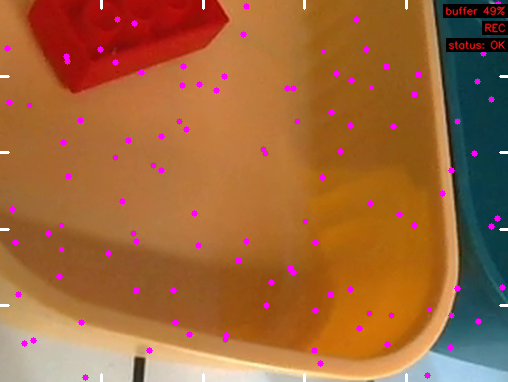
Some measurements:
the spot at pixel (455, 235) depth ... 22.2 cm
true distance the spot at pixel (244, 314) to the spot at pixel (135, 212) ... 5.3 cm
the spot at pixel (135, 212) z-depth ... 23.1 cm
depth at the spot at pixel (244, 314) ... 24.2 cm
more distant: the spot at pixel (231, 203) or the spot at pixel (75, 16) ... The spot at pixel (231, 203)
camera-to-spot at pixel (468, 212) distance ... 23.2 cm
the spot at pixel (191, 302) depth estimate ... 23.1 cm
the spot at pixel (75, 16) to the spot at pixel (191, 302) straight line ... 10.2 cm
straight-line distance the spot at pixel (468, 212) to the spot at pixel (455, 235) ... 1.4 cm
